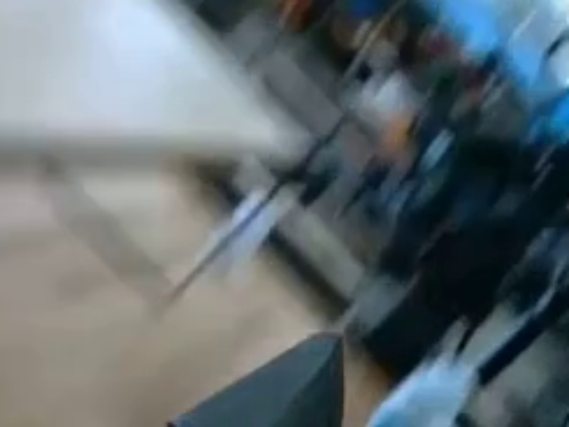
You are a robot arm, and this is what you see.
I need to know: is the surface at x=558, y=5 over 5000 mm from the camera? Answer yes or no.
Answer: No.
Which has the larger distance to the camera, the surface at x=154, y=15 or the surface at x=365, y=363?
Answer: surface at x=365, y=363
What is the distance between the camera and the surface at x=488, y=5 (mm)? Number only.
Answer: 3340
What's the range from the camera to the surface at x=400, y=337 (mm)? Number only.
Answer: 755
